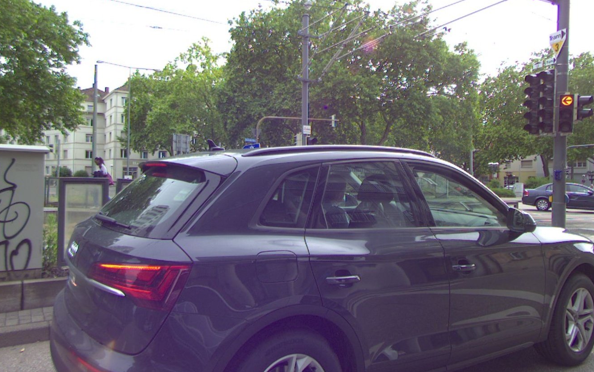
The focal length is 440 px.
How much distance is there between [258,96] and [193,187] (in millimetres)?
44919

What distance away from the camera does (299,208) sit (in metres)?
2.42

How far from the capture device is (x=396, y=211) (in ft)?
9.38

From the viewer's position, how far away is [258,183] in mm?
2316

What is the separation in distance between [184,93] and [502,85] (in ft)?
181

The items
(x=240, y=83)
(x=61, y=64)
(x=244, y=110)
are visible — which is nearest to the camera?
(x=61, y=64)

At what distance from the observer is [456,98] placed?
43364 mm

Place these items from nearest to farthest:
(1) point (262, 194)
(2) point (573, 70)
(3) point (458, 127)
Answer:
(1) point (262, 194) < (3) point (458, 127) < (2) point (573, 70)

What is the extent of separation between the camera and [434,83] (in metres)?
48.9

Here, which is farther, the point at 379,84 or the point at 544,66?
the point at 379,84

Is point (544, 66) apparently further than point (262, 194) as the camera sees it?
Yes

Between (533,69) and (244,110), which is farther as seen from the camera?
(244,110)

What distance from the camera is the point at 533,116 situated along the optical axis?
10.4m

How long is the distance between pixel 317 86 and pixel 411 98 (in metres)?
7.70

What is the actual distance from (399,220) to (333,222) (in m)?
0.87

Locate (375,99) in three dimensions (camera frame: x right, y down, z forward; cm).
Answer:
(669, -716, 3842)

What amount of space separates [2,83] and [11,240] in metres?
30.1

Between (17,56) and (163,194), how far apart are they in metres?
32.7

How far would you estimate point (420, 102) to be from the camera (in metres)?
37.8

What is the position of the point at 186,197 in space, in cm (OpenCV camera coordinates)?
(-55, 6, 217)

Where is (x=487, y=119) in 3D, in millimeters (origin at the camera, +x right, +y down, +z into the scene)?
(32296, -11031, 77908)

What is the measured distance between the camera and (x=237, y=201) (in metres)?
2.16

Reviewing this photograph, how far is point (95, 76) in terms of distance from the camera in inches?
1189
